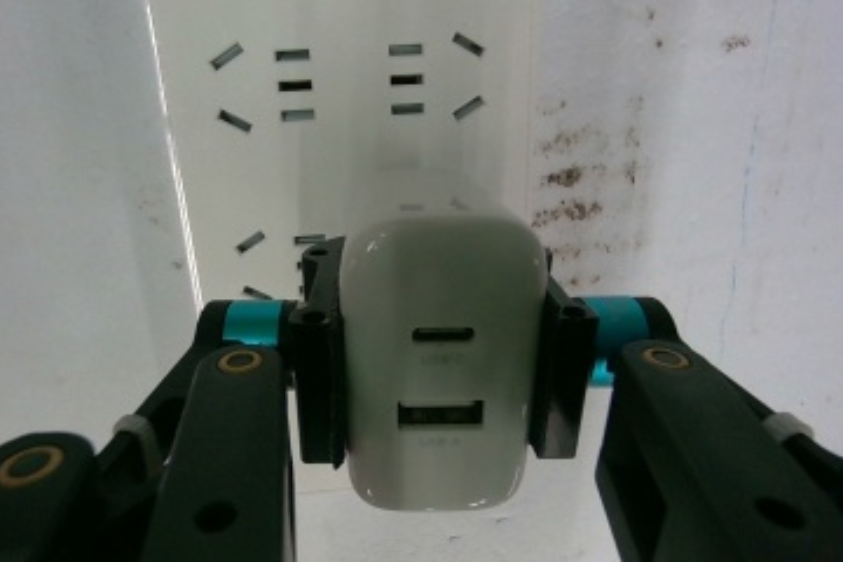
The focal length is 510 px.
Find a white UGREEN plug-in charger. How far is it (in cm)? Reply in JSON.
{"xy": [443, 261], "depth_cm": 7.9}
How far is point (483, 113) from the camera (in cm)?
11.9
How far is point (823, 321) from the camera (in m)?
0.177
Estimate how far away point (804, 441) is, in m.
0.067
